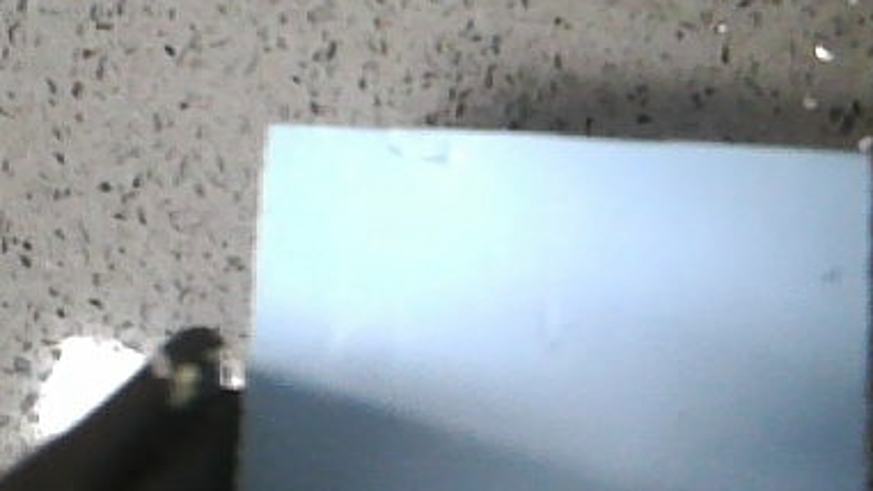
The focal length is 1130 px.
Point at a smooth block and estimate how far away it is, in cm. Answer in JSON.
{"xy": [557, 386], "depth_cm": 10.8}
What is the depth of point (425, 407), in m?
0.108
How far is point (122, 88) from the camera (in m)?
0.181
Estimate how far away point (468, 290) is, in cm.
11.0
